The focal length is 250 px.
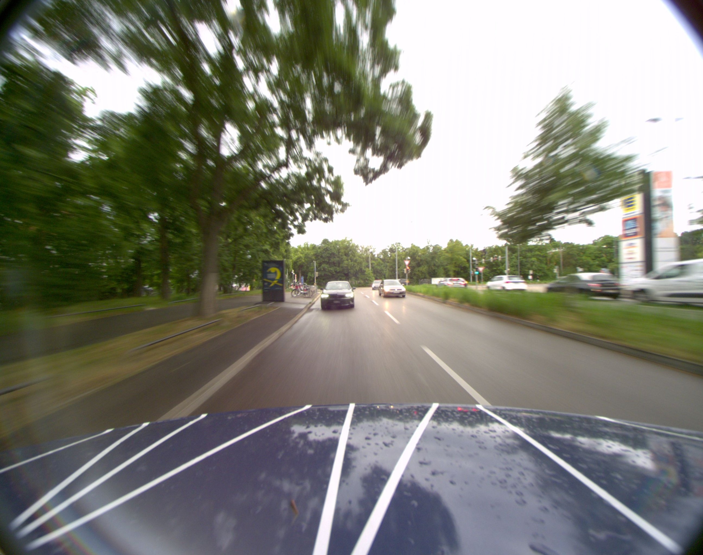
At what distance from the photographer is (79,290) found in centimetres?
893

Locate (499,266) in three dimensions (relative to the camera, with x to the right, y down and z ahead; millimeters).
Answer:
(41095, -3872, 69377)

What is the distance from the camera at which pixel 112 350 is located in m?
5.15

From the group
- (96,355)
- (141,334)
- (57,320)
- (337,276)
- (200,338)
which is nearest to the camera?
(96,355)

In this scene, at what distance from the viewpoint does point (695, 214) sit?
11436 millimetres

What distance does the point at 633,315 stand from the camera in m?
5.94

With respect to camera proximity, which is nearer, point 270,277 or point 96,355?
point 96,355

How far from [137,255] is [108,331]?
1961 cm

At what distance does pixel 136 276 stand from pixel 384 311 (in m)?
27.2

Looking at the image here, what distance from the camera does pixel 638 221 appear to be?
20.0 m

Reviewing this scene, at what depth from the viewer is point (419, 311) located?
1174 centimetres

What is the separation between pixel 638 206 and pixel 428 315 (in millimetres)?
23308

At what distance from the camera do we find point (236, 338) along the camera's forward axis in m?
6.49

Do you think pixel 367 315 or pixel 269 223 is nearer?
pixel 367 315

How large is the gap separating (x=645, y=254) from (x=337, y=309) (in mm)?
25528

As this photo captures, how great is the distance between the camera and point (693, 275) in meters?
8.71

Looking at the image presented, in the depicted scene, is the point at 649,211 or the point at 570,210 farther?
the point at 649,211

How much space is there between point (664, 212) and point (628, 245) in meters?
3.38

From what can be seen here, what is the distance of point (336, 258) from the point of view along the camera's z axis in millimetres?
67954

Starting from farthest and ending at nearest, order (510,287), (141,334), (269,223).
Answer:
1. (510,287)
2. (269,223)
3. (141,334)

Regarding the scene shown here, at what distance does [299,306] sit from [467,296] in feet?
29.4

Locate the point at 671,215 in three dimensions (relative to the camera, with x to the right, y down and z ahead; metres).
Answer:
(25.65, -5.18, 19.86)

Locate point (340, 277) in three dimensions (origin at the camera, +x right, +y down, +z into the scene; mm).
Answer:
(-3560, -756, 69746)
